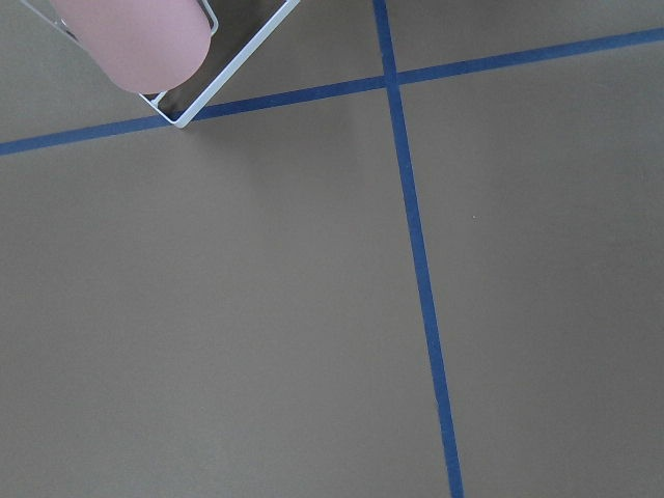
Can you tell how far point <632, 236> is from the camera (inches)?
14 inches
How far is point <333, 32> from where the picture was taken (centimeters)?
38 centimeters
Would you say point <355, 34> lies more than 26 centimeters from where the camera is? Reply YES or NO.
YES
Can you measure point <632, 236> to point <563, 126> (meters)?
0.10 meters
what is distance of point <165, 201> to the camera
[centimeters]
38 centimeters
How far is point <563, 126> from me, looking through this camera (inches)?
14 inches
